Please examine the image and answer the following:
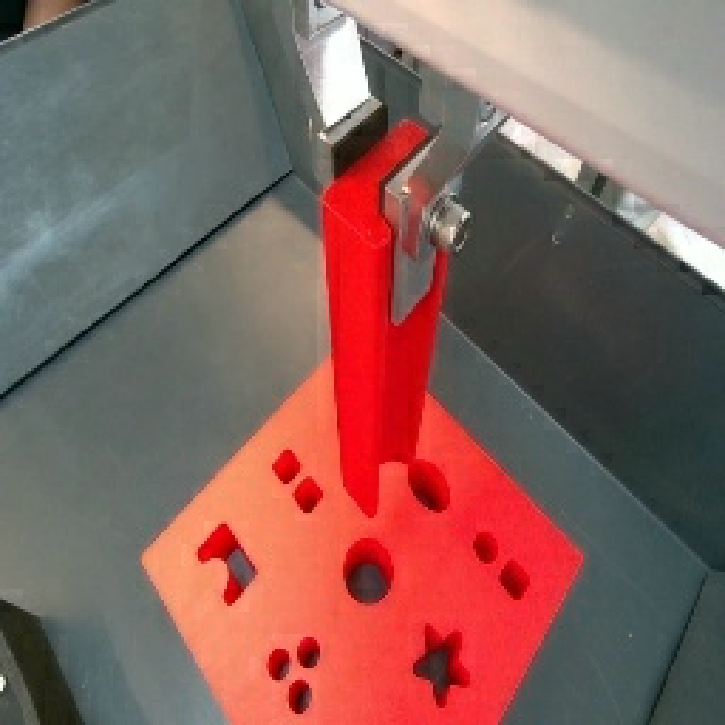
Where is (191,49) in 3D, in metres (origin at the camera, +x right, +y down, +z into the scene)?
(-0.182, -0.262, 0.488)

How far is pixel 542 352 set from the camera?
409 mm

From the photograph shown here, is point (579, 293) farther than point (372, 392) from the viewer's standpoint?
Yes

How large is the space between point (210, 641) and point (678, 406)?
1.211ft

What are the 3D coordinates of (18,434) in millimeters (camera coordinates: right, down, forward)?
(-313, 51, 408)

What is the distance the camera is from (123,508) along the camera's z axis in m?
0.38

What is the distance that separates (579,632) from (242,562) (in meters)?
0.27

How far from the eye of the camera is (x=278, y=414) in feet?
1.20

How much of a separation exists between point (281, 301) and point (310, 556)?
0.23m

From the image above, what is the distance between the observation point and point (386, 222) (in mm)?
124

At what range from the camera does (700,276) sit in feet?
1.01

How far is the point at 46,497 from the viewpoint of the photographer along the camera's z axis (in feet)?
1.26

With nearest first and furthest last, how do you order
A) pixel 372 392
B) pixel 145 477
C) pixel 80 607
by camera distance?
pixel 372 392, pixel 80 607, pixel 145 477

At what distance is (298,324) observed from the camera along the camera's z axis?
468 mm

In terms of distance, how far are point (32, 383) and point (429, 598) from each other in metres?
0.41

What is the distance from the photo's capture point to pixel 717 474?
1.100 ft

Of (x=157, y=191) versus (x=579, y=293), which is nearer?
(x=579, y=293)

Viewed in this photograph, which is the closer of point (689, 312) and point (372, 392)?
point (372, 392)

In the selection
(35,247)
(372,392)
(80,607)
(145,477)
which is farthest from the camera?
(35,247)

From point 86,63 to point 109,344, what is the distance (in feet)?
0.68

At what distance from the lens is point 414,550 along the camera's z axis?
32.0 cm

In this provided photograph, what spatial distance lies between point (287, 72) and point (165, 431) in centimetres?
32.8

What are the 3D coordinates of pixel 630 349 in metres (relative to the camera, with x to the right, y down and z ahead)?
(0.221, -0.008, 0.352)
